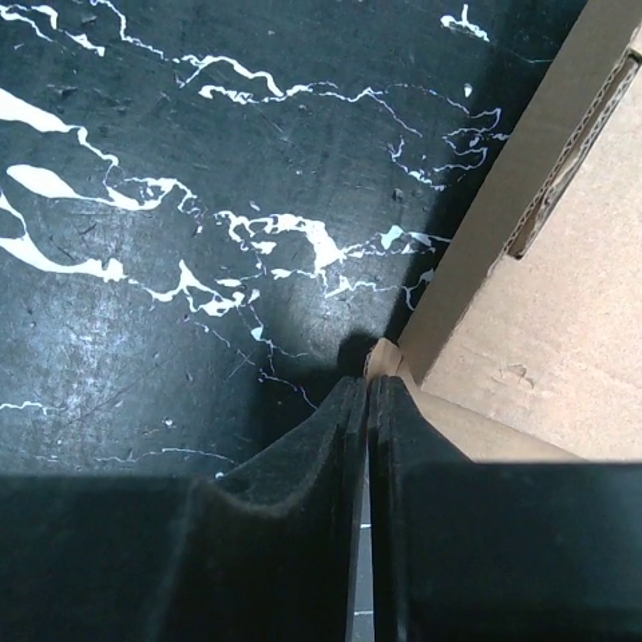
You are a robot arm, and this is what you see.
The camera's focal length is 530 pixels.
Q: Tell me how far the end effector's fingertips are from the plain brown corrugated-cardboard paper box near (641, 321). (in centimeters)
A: That's about 7.5 cm.
